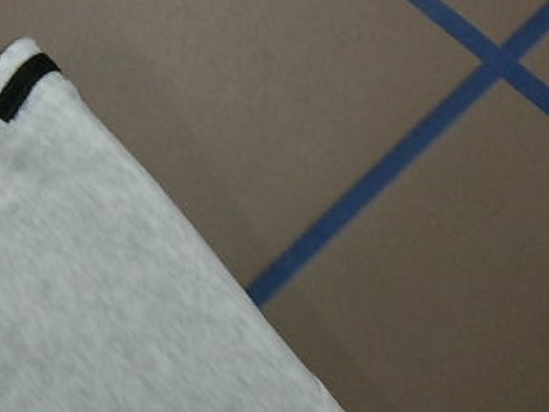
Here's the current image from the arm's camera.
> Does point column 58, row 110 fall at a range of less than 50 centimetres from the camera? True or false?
true
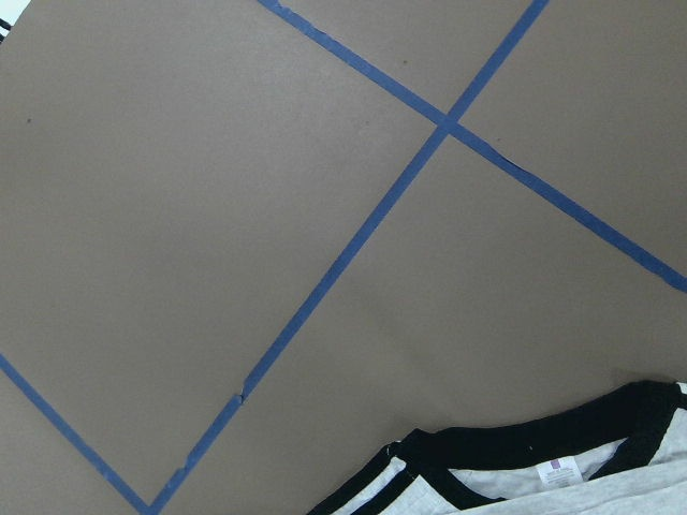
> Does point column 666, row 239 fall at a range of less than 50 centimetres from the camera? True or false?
true
